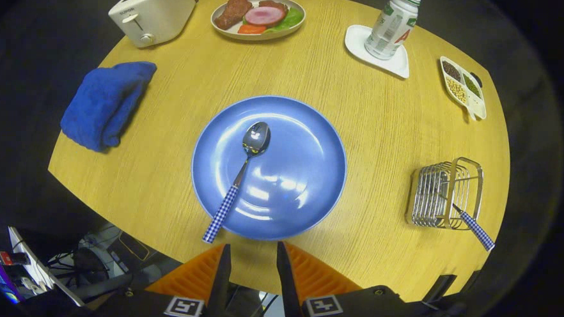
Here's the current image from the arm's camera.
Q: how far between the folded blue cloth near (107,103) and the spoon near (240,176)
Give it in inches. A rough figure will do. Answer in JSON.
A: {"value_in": 10}
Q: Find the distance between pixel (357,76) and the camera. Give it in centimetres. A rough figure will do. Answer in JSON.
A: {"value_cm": 33}
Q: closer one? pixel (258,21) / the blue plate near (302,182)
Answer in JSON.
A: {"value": "blue plate near (302,182)"}
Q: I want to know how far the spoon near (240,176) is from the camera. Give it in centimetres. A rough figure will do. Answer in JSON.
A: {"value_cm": 27}
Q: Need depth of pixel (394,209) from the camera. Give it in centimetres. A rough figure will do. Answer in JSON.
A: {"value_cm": 28}
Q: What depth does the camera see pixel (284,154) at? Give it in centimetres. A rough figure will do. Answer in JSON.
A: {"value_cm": 29}
